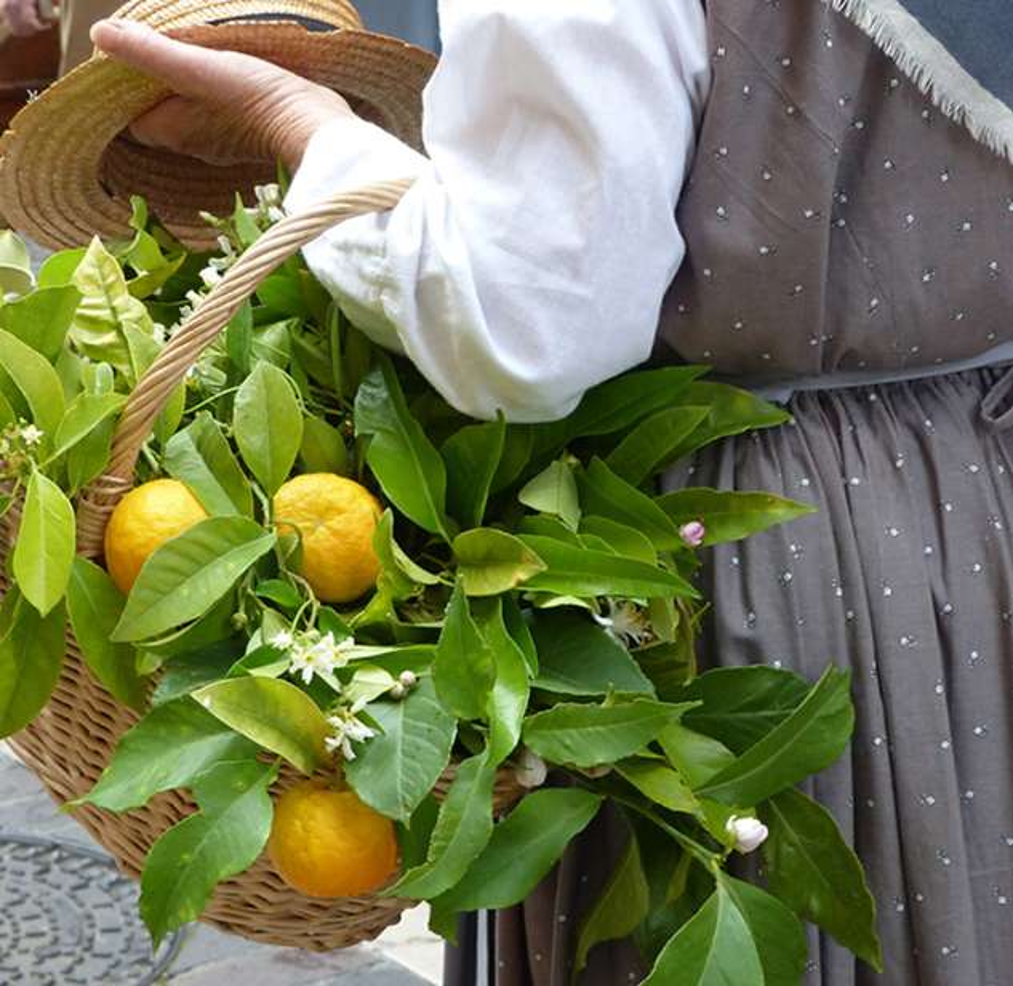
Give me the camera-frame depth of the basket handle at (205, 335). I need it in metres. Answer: 1.41 metres
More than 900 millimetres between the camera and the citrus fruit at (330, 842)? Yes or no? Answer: yes
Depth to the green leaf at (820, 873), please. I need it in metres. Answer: 1.50 metres
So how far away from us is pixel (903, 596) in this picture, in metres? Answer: 1.55 metres
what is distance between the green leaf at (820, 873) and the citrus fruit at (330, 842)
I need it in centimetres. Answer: 30 centimetres
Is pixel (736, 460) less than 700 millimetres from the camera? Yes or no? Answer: no
